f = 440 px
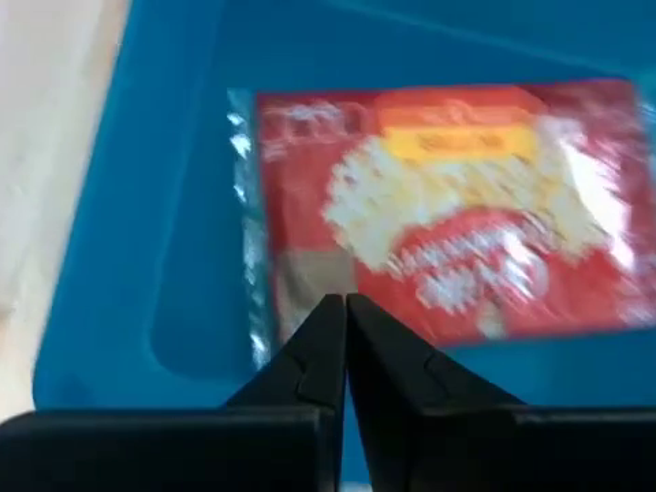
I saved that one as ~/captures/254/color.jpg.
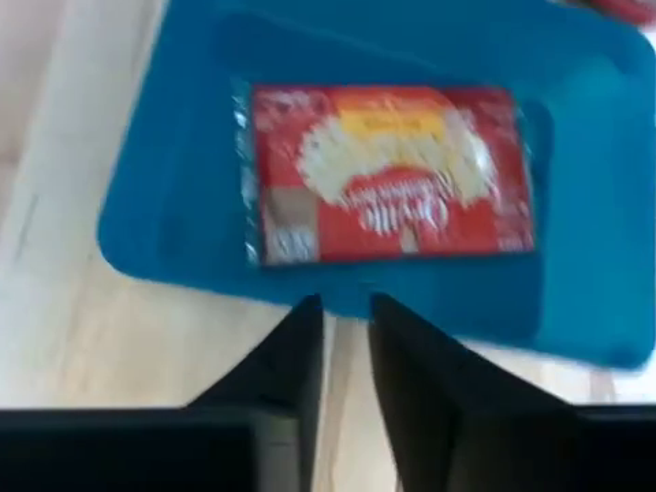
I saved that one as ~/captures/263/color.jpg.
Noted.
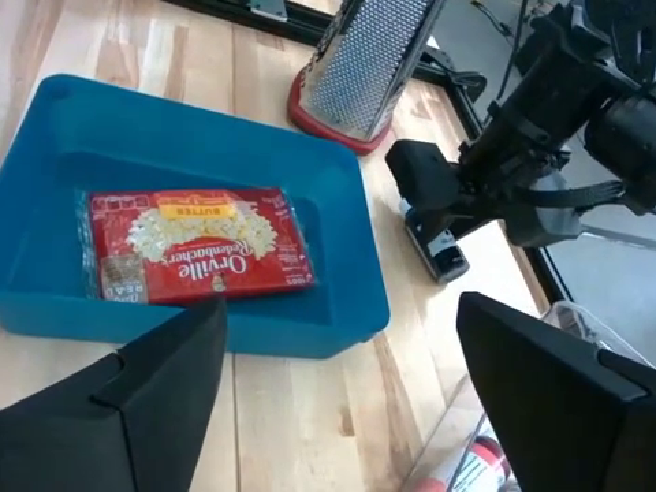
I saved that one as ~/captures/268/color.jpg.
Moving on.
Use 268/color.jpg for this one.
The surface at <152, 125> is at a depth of 35.6cm.
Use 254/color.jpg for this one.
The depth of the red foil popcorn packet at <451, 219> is 16.9cm.
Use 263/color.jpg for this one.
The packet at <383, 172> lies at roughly 24.8cm from the camera.
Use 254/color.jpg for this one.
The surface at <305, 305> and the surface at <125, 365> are 6.8cm apart.
